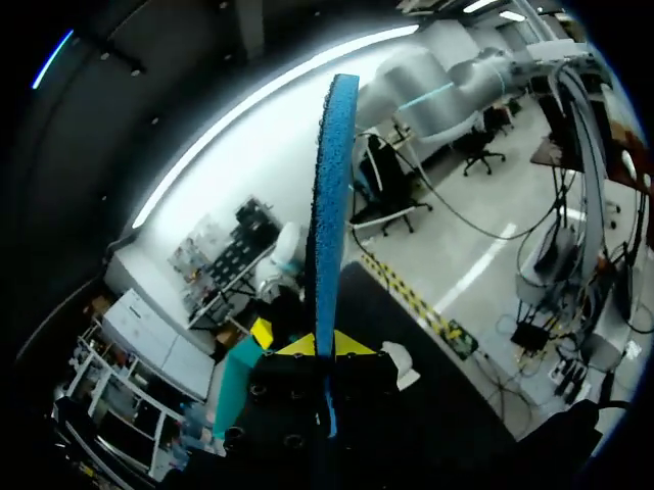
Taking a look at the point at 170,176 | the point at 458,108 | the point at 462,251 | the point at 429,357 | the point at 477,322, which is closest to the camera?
the point at 458,108

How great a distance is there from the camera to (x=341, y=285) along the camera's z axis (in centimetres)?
93.4

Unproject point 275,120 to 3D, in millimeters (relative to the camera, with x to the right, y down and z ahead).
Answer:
(-762, -1891, 2673)

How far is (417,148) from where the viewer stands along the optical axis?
320.6 centimetres

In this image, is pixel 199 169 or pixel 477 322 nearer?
pixel 477 322

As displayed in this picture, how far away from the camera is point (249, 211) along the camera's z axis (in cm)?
266.7

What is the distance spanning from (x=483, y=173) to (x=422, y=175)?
97.7 centimetres

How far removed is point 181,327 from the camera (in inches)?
109.30

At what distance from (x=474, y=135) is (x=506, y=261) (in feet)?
6.737

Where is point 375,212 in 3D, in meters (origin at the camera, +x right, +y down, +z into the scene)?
(0.741, -0.586, 3.259)

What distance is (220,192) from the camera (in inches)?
112.37

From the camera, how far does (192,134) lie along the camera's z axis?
222.8 centimetres

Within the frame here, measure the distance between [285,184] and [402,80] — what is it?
2934 mm

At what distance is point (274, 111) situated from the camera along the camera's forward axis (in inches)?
103.31

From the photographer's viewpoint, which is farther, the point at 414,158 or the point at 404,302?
the point at 414,158

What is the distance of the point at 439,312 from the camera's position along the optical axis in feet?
4.287

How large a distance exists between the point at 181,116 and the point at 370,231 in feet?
10.530

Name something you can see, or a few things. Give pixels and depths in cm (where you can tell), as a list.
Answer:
- white shoe (401, 358): 39.5 cm
- insole (329, 184)
- teal shoebox (234, 394): 62.2 cm
